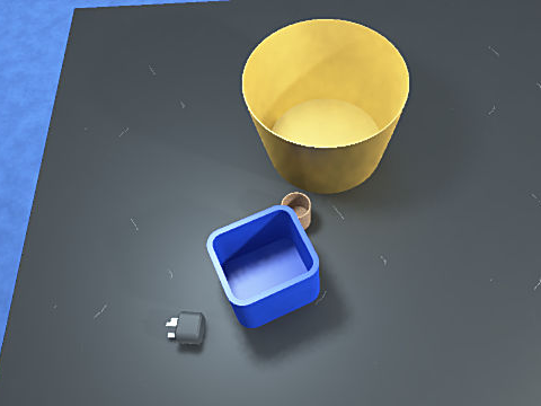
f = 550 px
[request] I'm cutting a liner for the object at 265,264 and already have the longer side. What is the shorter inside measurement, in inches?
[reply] About 4.2 in
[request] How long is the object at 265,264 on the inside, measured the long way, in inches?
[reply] About 4.7 in
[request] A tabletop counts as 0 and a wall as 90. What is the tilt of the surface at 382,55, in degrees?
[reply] About 83°
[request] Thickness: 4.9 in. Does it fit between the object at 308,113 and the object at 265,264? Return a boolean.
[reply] False
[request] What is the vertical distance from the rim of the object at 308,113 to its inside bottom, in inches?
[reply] About 6.7 in
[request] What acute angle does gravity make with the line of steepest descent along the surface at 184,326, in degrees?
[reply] About 89°
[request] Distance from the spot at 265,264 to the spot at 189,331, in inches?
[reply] About 6.1 in
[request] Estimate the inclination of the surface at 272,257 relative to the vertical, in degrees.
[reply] About 90°
